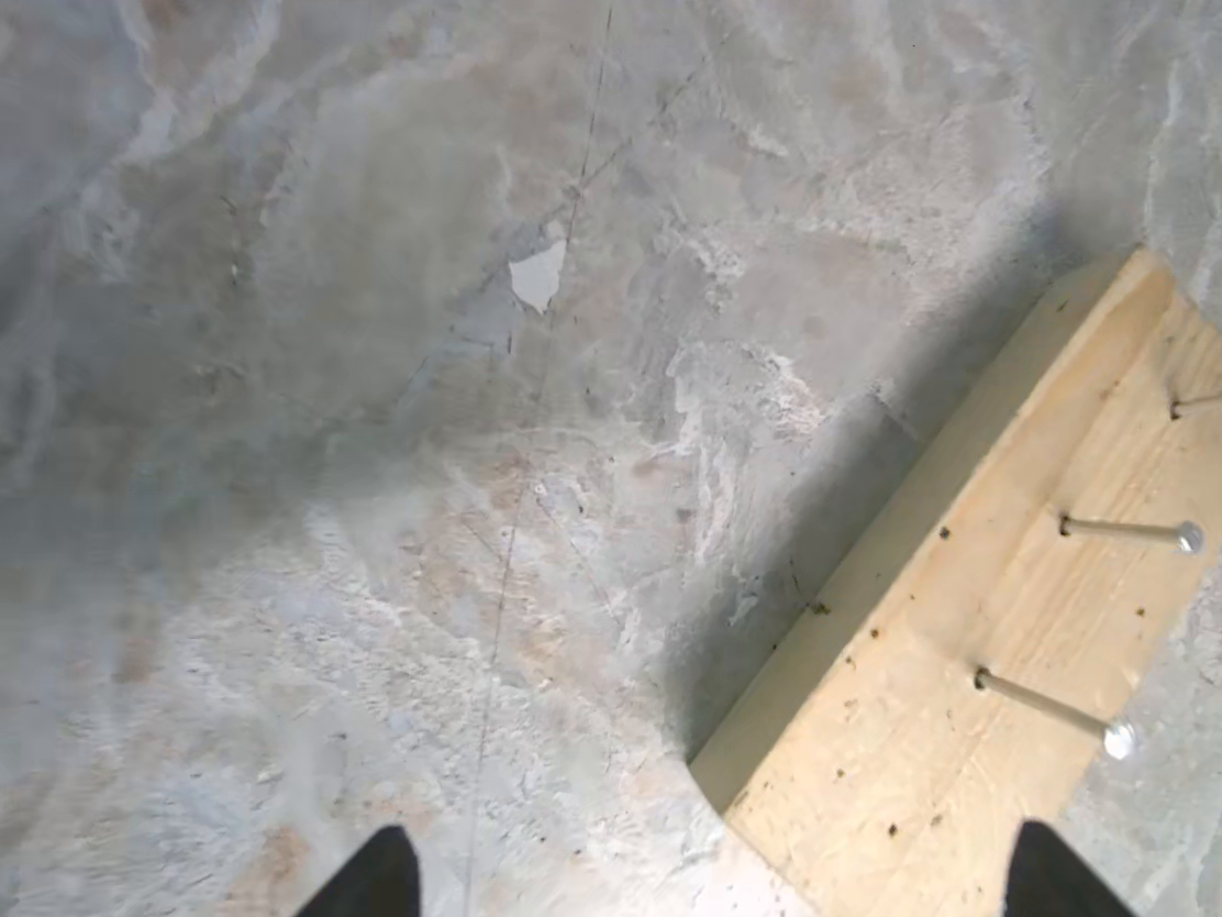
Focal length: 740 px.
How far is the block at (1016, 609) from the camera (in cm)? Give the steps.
True span ≈ 19.6 cm
Opposite edges: (805, 897), (1220, 334)
Span in pixels = sqrt((1220 - 805)^2 + (897 - 334)^2) = 699 px
Depth = focal length * true span / span in pixels = 740 * 19.6 / 699 = 20.7 cm
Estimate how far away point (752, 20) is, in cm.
24.0
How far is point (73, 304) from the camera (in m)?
0.19
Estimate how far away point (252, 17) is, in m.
0.20
